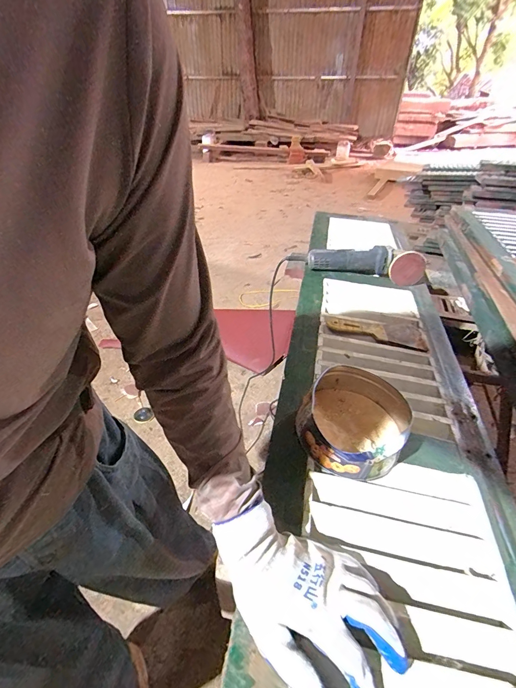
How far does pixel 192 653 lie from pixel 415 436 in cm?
86.7

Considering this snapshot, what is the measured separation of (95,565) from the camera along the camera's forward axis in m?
0.41

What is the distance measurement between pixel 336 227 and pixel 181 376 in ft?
3.89

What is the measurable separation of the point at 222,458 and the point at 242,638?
0.518 feet

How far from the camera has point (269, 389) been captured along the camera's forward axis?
5.619ft

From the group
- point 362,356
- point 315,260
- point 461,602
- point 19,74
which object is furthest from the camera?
point 315,260

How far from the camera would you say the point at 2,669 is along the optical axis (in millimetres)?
377

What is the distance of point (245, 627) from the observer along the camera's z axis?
31.6 centimetres

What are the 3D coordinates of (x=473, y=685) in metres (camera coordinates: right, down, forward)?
(0.190, 0.302, 0.303)

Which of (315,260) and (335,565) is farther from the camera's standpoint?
(315,260)

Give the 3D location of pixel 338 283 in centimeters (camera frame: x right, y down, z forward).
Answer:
(20.7, -15.6, 88.2)

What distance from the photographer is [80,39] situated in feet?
0.51

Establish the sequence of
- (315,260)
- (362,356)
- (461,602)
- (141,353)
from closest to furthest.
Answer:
(141,353) < (461,602) < (362,356) < (315,260)

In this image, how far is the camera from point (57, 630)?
45.0 cm

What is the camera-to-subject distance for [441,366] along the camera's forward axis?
2.165 ft

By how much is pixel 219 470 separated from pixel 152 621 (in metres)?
0.92

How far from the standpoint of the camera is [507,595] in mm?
361

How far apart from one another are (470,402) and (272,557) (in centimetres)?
44.8

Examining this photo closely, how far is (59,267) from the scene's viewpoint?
0.588 feet

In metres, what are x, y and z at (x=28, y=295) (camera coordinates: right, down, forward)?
(-0.115, -0.024, 0.172)

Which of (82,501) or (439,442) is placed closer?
(82,501)

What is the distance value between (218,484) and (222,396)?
85 millimetres

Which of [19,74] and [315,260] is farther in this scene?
[315,260]
